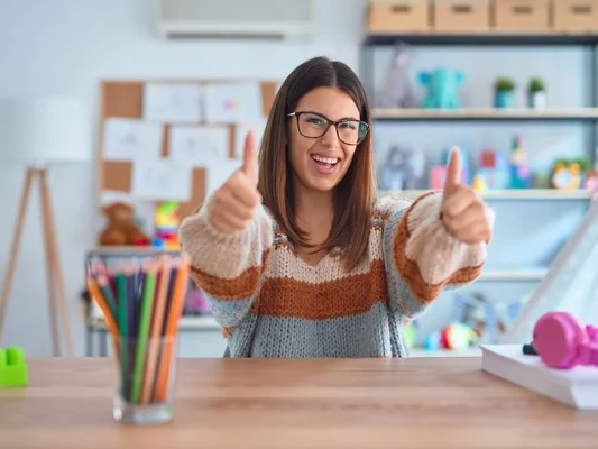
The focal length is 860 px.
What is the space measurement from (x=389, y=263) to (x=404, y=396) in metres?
0.61

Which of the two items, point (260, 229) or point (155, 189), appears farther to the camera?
point (155, 189)

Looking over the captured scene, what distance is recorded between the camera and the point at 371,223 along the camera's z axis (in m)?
1.67

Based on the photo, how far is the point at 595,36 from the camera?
405 centimetres

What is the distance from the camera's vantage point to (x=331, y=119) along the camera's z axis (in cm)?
163

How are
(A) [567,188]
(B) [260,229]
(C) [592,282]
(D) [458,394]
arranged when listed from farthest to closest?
(A) [567,188] → (C) [592,282] → (B) [260,229] → (D) [458,394]

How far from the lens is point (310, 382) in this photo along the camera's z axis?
1.11 m

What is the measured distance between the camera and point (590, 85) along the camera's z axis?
427 cm

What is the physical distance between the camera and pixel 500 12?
4.01 meters

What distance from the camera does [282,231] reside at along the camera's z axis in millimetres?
1662

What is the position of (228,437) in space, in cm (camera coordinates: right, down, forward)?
(-7, 20, 83)

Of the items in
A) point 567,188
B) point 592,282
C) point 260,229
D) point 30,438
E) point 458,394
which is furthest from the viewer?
point 567,188

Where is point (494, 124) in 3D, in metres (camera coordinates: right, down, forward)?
(0.98, -0.50, 4.28)

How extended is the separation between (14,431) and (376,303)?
0.85m

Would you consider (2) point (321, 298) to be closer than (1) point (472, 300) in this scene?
Yes

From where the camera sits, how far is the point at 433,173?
411 cm

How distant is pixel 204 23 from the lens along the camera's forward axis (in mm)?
4141

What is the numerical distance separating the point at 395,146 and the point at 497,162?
50cm

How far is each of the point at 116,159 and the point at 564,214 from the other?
7.41ft

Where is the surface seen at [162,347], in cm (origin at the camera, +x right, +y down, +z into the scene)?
(-14, 13, 91)

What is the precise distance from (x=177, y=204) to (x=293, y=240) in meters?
2.67

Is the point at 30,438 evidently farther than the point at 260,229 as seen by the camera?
No

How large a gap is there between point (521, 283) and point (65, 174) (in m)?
2.34
